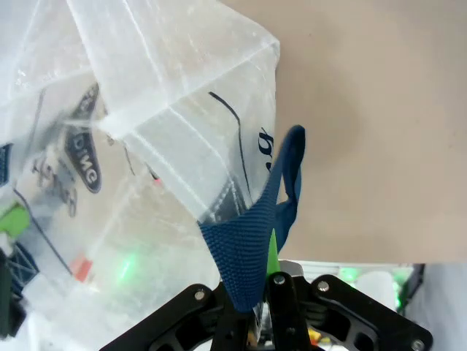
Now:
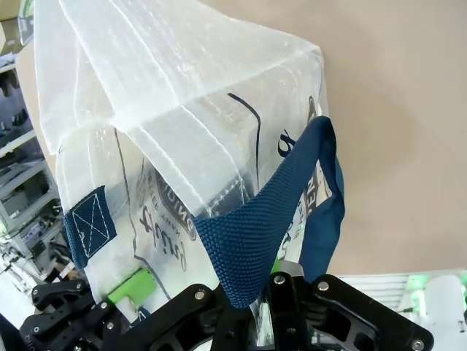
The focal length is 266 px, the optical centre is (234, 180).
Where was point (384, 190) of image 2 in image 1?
[321, 177]
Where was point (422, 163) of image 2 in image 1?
[363, 155]
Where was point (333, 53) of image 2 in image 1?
[287, 36]
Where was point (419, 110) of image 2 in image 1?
[365, 103]
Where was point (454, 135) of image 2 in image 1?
[398, 132]
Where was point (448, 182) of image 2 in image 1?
[387, 177]
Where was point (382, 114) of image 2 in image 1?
[327, 102]
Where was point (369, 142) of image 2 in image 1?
[311, 127]
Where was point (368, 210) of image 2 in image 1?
[303, 195]
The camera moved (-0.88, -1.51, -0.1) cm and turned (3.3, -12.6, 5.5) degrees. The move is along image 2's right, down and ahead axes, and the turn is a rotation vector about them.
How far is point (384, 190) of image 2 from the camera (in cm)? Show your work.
Match in image 1: (321, 177)
Lens distortion: too large to triangulate
Estimated depth ~ 36.1 cm
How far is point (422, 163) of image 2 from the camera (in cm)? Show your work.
Match in image 1: (363, 155)
Lens distortion: too large to triangulate
Estimated depth ~ 32.1 cm
